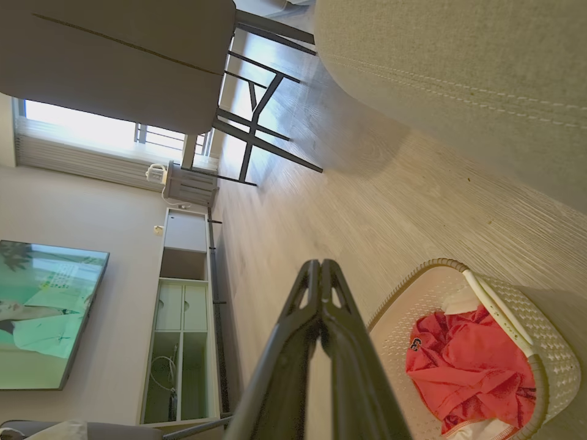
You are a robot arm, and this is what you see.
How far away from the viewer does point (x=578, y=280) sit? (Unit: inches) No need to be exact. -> 14 inches
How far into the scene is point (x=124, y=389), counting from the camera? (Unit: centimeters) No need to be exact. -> 173 centimeters
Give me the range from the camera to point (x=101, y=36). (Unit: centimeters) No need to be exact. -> 73 centimeters
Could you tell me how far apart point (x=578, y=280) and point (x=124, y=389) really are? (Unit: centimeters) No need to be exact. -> 209 centimeters
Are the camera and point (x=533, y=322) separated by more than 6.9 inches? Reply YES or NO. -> YES
